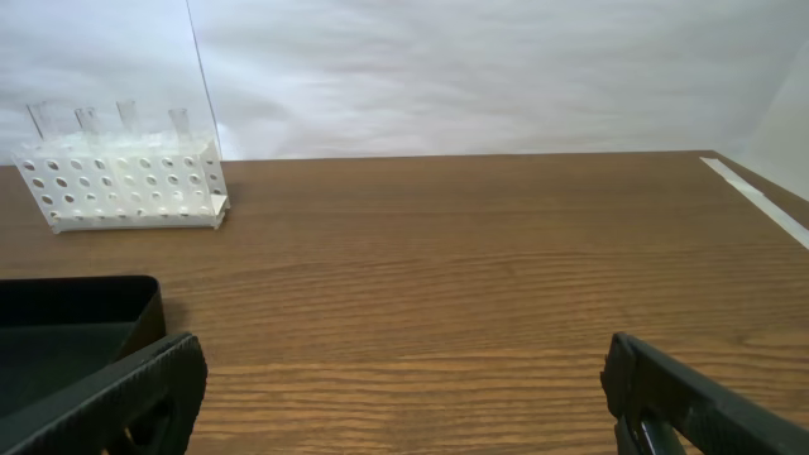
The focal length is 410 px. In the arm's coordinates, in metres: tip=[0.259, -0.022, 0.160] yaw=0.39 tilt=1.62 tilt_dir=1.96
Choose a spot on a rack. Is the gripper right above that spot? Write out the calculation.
Rack: at (123, 186)
Spot straight below the gripper: below the picture
Error right in the picture: about -0.308 m
Error up in the picture: about 0.297 m
Picture right, in the arm's axes = (cos(yaw), sin(yaw)) = (cos(0.39), sin(0.39)) = (0.925, 0.380)
Picture up, in the arm's axes = (-sin(yaw), cos(yaw)) = (-0.380, 0.925)
Move = error right * picture right + error up * picture up = -0.308 * (0.925, 0.380) + 0.297 * (-0.380, 0.925) = (-0.398, 0.158) m
New position = tip + move = (0.259, -0.022) + (-0.398, 0.158) = (-0.139, 0.136) m
Distance to move = sqrt((-0.398)^2 + 0.158^2) = 0.428 m
Lined up (within 0.02 m)? 0.428 >= 0.02, so no
